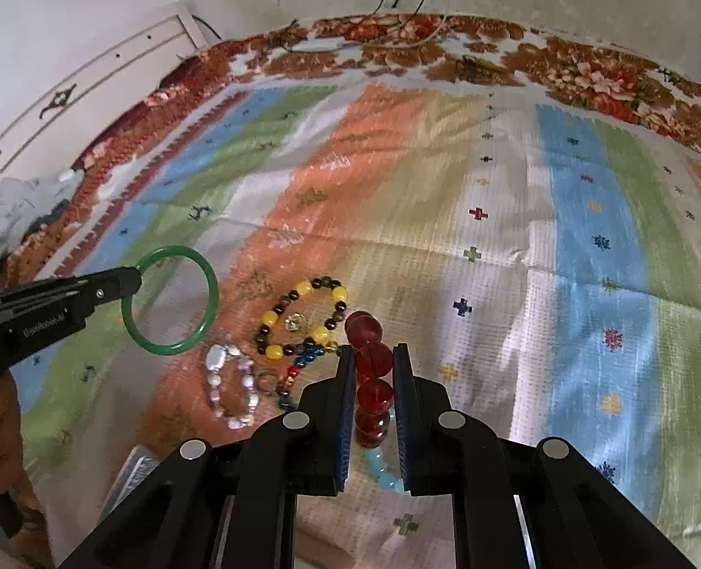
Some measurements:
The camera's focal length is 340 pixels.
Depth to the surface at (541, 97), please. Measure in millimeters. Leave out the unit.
486
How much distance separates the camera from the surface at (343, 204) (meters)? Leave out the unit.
0.369
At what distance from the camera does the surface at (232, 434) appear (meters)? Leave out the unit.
0.232
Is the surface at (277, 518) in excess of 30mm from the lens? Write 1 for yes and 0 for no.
1
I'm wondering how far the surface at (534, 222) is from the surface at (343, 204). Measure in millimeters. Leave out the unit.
209
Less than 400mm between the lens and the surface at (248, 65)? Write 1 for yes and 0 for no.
0
